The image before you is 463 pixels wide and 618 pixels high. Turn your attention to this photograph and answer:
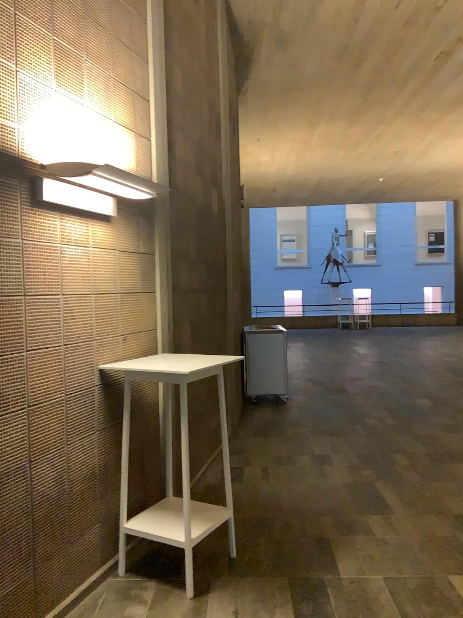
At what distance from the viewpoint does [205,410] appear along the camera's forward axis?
4426 millimetres

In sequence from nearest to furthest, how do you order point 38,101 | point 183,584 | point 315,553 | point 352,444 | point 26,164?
point 26,164 < point 38,101 < point 183,584 < point 315,553 < point 352,444

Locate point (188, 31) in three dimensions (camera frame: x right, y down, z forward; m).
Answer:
(-0.35, -2.25, 4.27)

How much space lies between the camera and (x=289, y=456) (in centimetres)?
470

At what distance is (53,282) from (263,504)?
88.5 inches

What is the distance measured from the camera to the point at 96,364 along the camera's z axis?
9.26 feet

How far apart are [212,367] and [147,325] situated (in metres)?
0.73

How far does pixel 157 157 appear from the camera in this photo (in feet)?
11.3

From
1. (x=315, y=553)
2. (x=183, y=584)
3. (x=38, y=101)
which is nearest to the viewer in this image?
(x=38, y=101)

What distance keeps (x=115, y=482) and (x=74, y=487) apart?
0.38 m

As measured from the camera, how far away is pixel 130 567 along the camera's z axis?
114 inches

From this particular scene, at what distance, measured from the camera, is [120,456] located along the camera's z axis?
291cm

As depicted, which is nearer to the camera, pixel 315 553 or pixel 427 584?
pixel 427 584

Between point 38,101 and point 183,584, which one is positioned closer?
point 38,101

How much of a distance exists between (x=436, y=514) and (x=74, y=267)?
287 cm

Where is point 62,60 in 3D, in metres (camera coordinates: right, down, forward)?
(-0.85, -1.22, 2.58)

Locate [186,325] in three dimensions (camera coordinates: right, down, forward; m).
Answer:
(-0.37, 0.19, 4.19)

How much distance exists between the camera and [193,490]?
365 centimetres

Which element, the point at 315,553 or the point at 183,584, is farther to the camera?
the point at 315,553

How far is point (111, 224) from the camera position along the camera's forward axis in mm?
2973

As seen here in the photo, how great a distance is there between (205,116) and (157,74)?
126 centimetres

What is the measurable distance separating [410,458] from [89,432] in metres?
3.05

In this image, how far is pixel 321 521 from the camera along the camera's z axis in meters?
3.40
